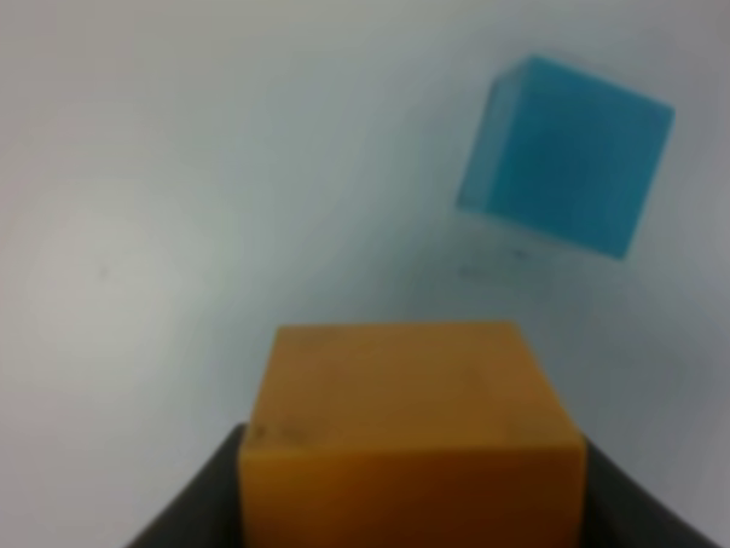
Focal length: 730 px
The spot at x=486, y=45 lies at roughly 23 cm from the camera.
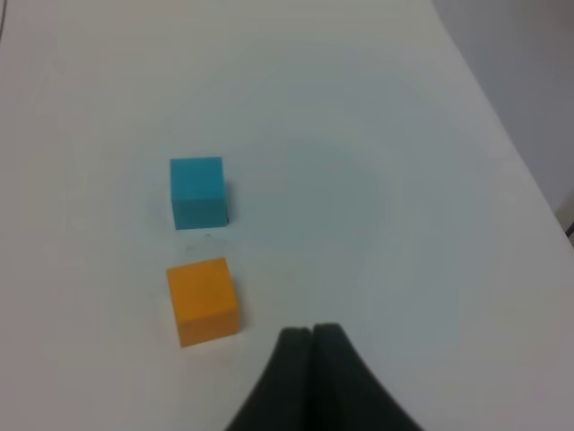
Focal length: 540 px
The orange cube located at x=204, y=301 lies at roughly 35 cm from the camera.
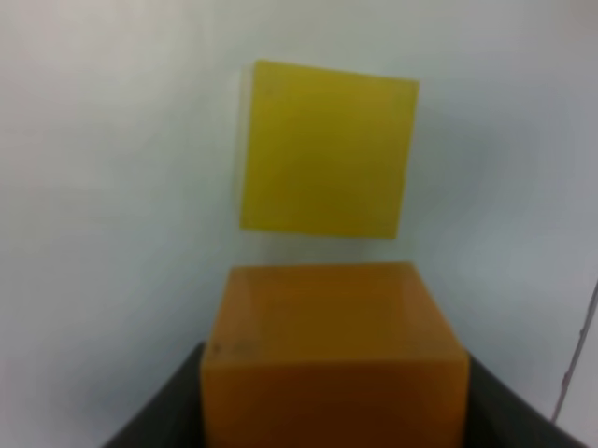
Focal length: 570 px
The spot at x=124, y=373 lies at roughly 11 cm from the camera.
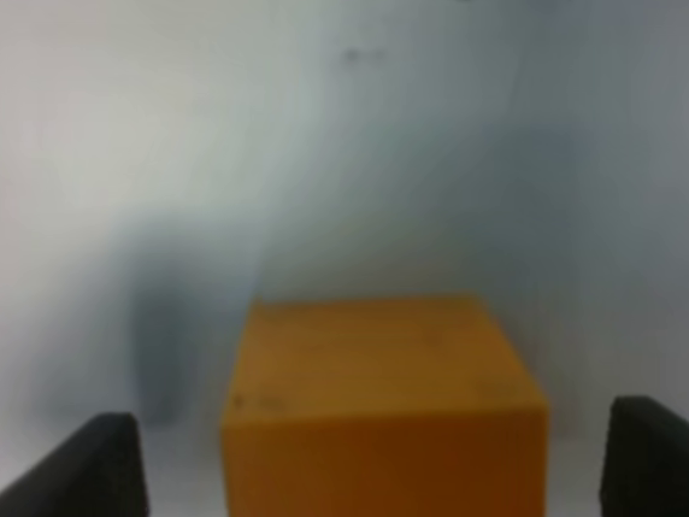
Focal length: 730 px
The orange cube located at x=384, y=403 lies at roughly 9 cm from the camera.
